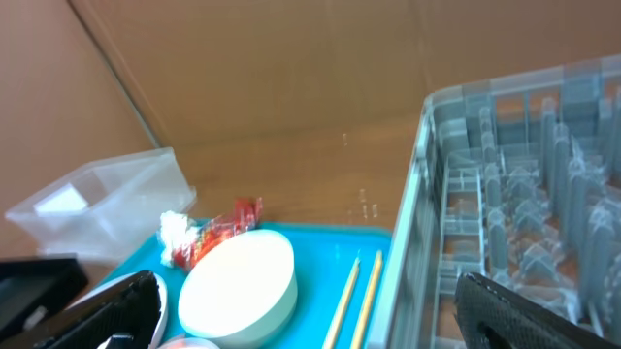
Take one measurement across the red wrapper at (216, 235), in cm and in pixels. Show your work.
Physical size: about 13.1 cm
Edges: (179, 265), (261, 201)
Size in pixels = sqrt((261 - 179)^2 + (265 - 201)^2) = 104 px
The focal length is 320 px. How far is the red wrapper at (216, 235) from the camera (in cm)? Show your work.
Distance from the camera = focal length * physical size / size in pixels = 320 * 13.1 / 104 = 40.3 cm
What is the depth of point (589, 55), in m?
0.451
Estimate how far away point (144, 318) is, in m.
0.087
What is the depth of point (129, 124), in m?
1.004
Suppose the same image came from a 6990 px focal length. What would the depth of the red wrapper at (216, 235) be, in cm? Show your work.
Distance from the camera = focal length * physical size / size in pixels = 6990 * 13.1 / 104 = 880.5 cm
